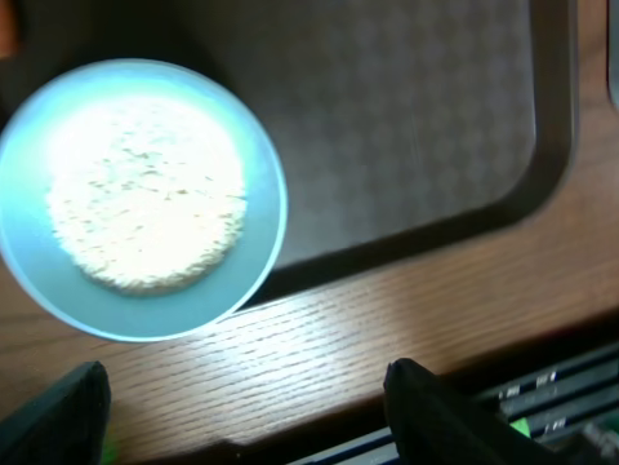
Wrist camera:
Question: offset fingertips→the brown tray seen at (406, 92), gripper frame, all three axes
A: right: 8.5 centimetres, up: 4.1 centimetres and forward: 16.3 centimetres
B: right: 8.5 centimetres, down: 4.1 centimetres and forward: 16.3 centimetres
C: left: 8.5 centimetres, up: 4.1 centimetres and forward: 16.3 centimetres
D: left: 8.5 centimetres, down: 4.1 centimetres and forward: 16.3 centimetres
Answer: A

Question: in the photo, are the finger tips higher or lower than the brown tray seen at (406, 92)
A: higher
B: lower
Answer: B

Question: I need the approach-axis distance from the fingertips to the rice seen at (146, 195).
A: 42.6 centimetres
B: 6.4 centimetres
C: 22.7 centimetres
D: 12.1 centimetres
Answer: D

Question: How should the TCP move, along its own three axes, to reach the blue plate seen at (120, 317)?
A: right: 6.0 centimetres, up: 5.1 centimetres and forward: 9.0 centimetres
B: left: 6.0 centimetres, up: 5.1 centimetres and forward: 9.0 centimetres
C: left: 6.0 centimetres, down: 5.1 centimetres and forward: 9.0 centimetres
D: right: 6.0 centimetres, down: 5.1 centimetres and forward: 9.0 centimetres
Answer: C

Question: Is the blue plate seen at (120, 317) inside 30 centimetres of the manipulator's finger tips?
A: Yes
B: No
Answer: A

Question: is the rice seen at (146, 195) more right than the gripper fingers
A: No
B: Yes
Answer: A

